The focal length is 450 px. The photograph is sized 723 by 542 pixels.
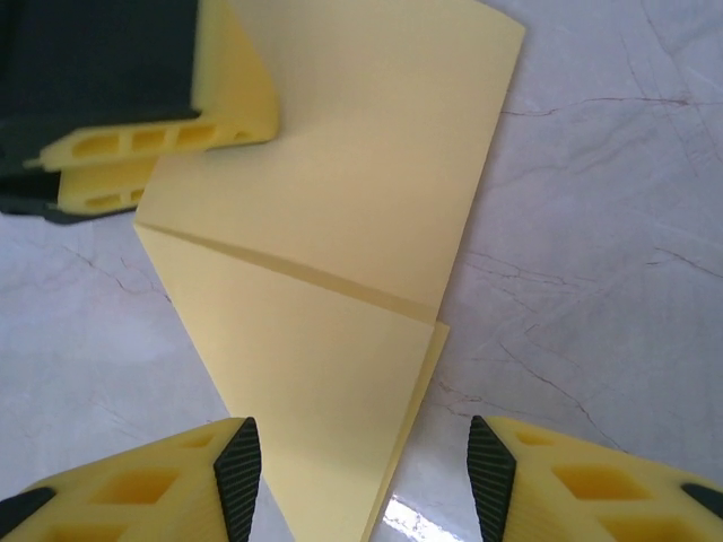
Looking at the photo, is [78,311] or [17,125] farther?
[78,311]

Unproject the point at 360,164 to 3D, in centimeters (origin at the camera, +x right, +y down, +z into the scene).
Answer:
(0.2, -3.7, 15.1)

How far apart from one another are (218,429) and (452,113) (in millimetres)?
123

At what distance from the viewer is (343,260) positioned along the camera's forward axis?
149 mm

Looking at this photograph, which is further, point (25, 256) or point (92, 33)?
point (25, 256)

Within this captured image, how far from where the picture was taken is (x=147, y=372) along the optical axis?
18.6 centimetres

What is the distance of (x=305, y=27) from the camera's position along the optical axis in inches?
6.23

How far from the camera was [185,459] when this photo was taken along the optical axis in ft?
0.235

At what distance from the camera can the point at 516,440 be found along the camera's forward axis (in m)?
0.077

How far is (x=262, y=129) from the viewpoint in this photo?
12.9 centimetres

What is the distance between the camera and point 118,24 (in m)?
0.093

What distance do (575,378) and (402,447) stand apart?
0.057 metres

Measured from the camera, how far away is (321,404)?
0.144 meters

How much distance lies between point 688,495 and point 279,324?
11.2 cm

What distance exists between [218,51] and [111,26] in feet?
0.074

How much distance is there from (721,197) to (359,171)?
0.106m

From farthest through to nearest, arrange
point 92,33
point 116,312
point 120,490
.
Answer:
point 116,312
point 92,33
point 120,490

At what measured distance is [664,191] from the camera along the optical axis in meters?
0.129

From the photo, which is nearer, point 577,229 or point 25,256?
point 577,229

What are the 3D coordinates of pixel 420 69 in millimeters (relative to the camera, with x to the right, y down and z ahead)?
(22, -70, 153)

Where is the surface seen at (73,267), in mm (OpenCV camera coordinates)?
(-134, -3, 209)

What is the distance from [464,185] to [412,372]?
64 millimetres

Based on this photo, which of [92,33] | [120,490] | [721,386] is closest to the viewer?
[120,490]
